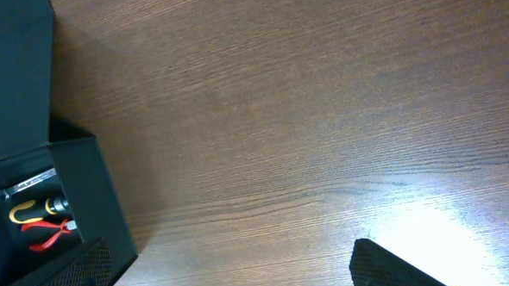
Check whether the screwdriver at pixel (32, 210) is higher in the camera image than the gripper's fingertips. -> yes
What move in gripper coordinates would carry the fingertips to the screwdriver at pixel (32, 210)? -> 274 millimeters to the left / 163 millimeters down / 238 millimeters forward
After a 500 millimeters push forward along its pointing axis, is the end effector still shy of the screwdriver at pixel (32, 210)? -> no
